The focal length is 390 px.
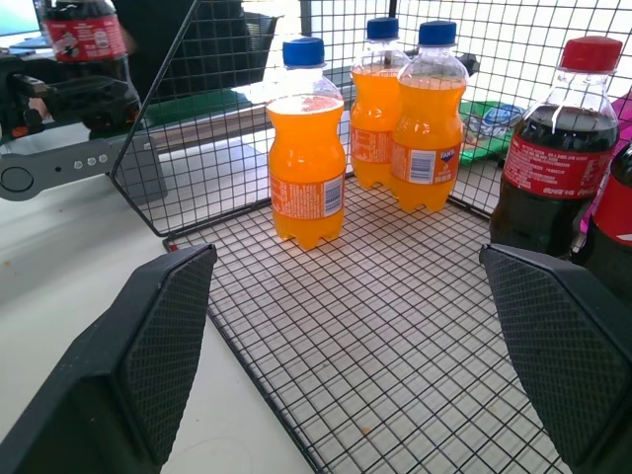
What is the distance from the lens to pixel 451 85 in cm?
31.6

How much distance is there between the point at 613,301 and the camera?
0.07 m

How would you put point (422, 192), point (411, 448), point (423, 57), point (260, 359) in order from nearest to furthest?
point (411, 448), point (260, 359), point (423, 57), point (422, 192)

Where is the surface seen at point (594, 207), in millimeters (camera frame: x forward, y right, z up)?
(237, 172, 17)

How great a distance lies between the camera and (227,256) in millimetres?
338

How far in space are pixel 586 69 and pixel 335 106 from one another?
0.16 meters

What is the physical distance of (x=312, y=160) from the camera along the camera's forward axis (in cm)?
29.2

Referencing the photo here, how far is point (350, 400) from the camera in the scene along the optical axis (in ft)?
0.72

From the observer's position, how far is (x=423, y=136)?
0.34 m

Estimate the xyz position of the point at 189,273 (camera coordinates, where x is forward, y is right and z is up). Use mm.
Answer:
(83, -26, -8)

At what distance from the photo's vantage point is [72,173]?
1.173 ft

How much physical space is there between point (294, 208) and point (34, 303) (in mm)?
215

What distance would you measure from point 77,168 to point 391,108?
299mm

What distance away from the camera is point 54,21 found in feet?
1.08

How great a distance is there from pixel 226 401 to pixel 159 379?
0.567 ft

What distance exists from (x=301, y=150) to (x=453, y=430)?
203 millimetres

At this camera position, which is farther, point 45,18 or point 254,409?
point 45,18

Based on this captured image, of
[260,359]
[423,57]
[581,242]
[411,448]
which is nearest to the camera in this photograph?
[411,448]

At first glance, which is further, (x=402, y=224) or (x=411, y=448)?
(x=402, y=224)

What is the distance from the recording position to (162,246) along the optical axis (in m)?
0.35

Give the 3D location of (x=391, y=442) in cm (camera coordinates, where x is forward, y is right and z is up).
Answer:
(20.0, 4.1, -10.7)

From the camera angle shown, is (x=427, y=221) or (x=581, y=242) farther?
(x=427, y=221)
